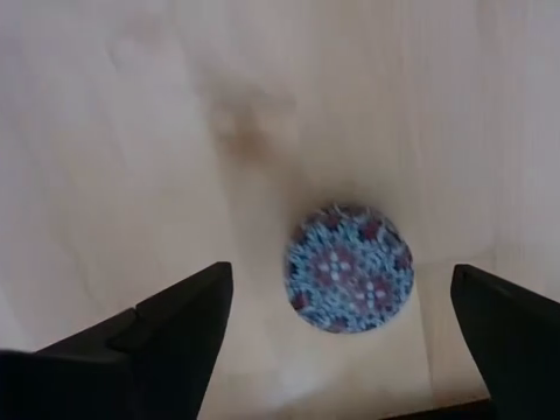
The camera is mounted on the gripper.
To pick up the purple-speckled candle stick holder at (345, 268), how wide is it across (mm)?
59mm

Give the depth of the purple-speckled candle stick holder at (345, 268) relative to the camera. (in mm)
171mm

